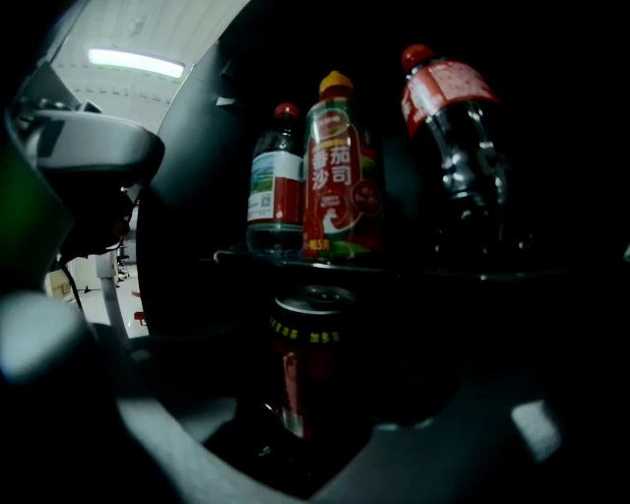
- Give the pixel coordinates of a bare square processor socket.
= Not in this picture
